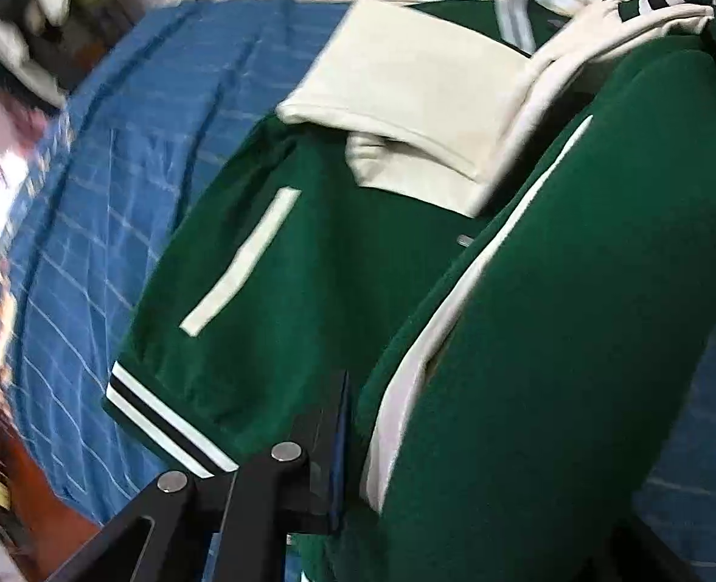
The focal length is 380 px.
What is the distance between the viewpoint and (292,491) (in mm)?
68

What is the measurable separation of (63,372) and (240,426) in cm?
26.9

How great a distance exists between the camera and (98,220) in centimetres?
39.7

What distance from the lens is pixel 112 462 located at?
0.263 m

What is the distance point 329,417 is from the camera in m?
0.087

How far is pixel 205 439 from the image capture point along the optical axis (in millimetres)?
250

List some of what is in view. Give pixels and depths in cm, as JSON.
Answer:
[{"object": "green jacket", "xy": [309, 294], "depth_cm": 27.1}, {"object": "striped hem", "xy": [169, 416], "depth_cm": 26.1}, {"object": "bed", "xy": [126, 142], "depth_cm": 43.5}]

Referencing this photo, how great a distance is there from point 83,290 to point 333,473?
44.2 cm

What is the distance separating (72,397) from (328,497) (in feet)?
1.314

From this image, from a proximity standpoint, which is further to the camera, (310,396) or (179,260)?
(179,260)

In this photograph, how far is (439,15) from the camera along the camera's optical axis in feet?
1.167

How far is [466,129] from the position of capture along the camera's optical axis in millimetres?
292

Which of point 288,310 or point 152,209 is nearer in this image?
point 288,310

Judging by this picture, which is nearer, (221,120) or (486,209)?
(486,209)

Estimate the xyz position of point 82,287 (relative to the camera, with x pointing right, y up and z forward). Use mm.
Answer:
(-338, 2, 365)

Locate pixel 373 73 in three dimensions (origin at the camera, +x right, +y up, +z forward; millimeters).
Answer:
(13, 214, 324)

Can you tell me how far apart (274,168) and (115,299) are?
0.215 m

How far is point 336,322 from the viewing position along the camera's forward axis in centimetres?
25.9
